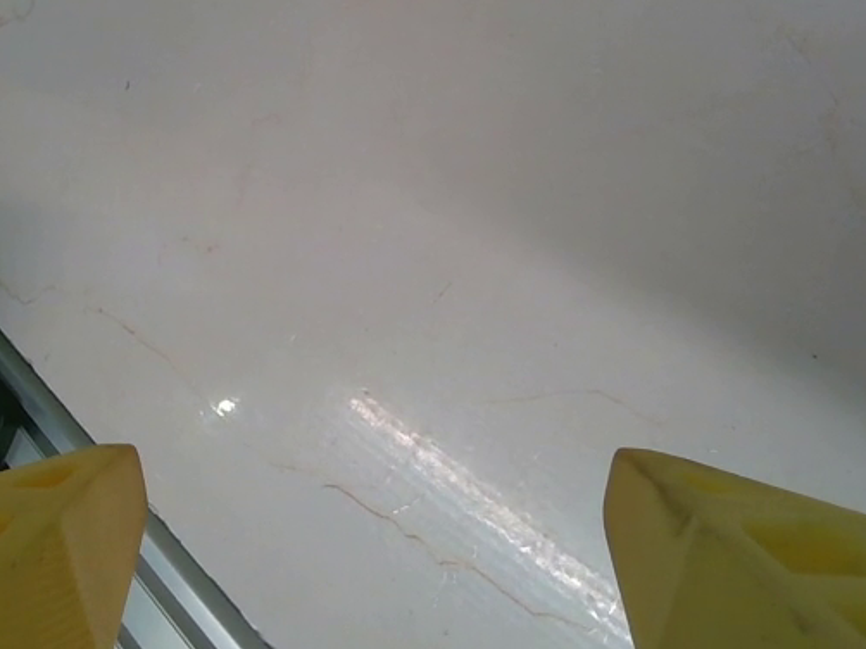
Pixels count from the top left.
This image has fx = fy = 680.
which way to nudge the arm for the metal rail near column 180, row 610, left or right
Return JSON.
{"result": "left"}
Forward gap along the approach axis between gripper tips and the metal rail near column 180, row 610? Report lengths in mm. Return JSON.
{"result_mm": 104}
